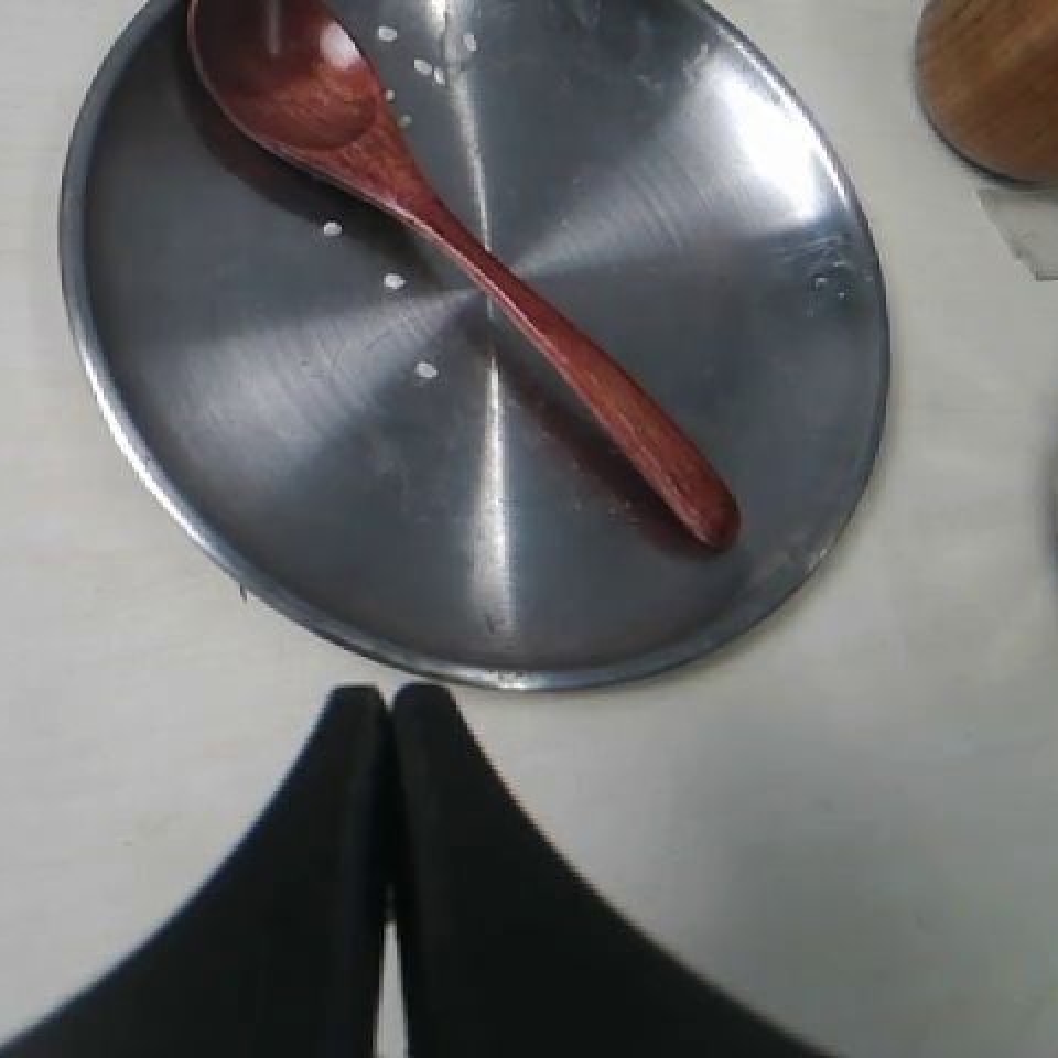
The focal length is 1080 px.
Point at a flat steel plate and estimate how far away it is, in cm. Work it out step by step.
Pixel: (688, 265)
Edges: (78, 344), (889, 344)
Span in the image = 889 − 78 = 811 px
Actual span ≈ 19.8 cm
Distance from the camera = focal length × actual span / span in the image = 1080 × 19.8 / 811 = 26.4 cm
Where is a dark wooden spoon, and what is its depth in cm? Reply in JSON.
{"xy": [446, 232], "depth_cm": 25.1}
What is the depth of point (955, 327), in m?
0.299
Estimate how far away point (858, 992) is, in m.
0.236
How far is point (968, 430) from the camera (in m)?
0.289
